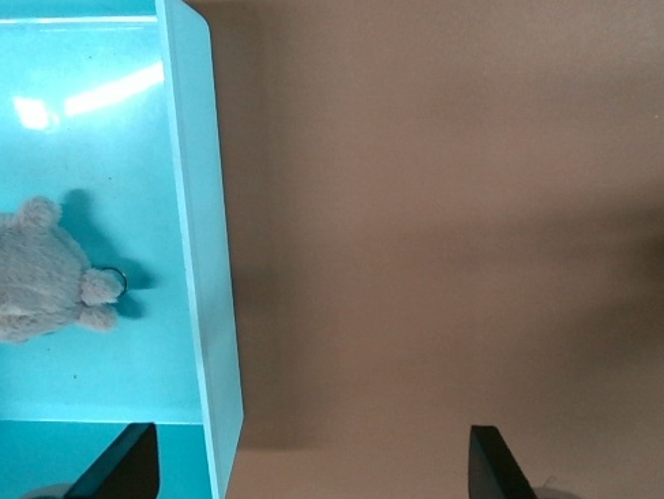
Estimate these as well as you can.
### The spot at pixel column 207, row 27 or the spot at pixel column 319, row 479: which one is nearer the camera?
The spot at pixel column 207, row 27, I think.

### Estimate the distance that separates the spot at pixel column 415, row 116 and the spot at pixel column 319, row 479.
Close to 29.8 centimetres.

### What is the depth value of the spot at pixel column 415, row 116?
The depth is 33.9 centimetres.

### Let me know the depth of the spot at pixel column 652, row 25.
I'd estimate 31.3 centimetres.

